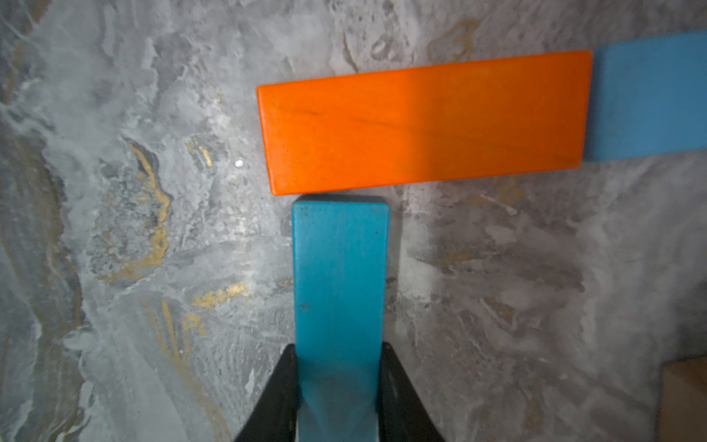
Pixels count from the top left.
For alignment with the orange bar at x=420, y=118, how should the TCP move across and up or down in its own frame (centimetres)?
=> right: 2.1, up: 8.0
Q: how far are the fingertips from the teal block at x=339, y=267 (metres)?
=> 0.039
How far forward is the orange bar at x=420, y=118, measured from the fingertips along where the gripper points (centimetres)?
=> 0.9
